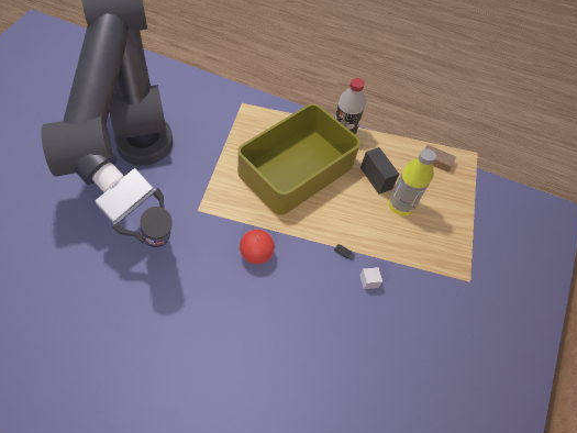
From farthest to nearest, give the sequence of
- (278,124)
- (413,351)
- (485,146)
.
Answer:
(485,146), (278,124), (413,351)

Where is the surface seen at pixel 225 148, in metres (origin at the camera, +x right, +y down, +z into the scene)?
(-0.157, -0.169, 1.183)

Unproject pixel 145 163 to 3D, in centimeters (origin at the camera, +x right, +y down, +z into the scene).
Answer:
(-34.6, -13.0, 112.4)

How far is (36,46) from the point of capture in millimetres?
1330

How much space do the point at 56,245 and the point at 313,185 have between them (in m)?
0.59

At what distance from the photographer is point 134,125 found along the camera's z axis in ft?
3.40

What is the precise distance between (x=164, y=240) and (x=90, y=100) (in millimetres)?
311

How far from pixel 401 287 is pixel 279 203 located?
0.30 m

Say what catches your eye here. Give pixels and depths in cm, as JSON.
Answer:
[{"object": "box", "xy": [442, 158], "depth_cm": 119.2}, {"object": "bin", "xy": [297, 157], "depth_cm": 118.4}, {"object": "bottle", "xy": [156, 226], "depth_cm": 84.8}]

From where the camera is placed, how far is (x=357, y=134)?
1243 mm

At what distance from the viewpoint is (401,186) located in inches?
41.58

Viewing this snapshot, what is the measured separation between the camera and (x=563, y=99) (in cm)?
258.7

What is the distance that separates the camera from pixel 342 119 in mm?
1160

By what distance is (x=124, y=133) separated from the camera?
1.04 metres

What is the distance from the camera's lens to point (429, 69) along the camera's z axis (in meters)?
2.64

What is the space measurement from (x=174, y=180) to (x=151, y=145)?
0.10 m

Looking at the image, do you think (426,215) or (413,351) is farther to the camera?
(426,215)
